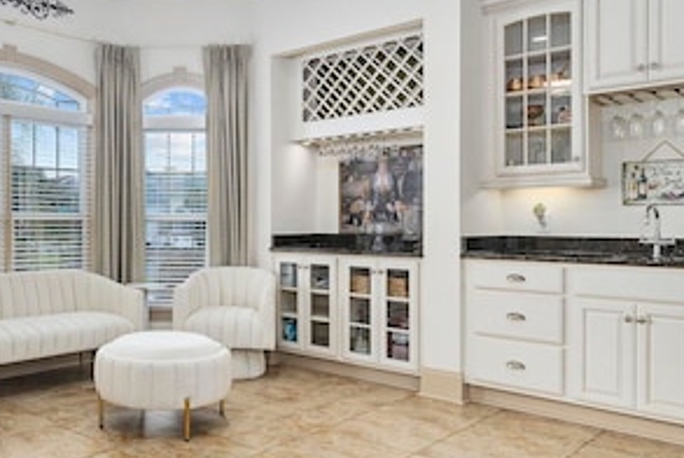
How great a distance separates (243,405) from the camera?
436cm

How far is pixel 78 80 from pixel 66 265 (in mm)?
1519

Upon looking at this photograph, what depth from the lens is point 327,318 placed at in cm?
531

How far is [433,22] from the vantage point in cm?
482

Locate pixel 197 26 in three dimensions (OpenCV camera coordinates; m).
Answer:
(-1.25, -1.72, 5.66)

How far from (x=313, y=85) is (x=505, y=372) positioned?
265 centimetres

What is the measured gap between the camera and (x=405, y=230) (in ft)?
18.2

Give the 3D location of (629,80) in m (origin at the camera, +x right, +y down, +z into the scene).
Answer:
(1.59, -0.86, 4.40)

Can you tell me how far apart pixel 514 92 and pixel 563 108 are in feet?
1.10

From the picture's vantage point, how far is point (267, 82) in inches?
221

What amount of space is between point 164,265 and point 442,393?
2.50 metres

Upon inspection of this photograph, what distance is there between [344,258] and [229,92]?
1697 mm

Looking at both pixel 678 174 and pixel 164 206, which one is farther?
pixel 164 206

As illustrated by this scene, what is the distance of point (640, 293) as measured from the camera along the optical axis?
417 centimetres

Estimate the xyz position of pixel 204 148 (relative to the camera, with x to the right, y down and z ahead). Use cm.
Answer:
(-122, -70, 581)

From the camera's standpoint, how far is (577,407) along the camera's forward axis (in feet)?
14.5

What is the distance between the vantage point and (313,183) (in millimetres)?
6036

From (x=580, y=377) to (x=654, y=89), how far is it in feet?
5.70

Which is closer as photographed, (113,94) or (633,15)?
(633,15)

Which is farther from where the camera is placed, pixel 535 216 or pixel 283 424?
pixel 535 216

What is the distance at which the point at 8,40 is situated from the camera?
4761 millimetres
